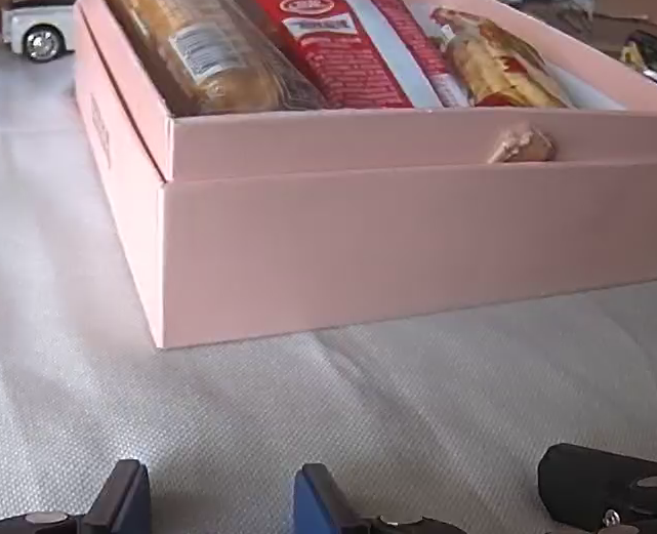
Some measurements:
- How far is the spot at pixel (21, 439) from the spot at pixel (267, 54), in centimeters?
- 13.4 cm
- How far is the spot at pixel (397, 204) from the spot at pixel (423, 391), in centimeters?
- 5.2 cm
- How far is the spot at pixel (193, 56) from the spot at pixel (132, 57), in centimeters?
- 1.9 cm
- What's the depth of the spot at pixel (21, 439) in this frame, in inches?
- 6.8 in
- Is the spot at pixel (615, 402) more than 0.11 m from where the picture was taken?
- yes
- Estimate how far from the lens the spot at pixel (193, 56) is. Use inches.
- 8.7 in
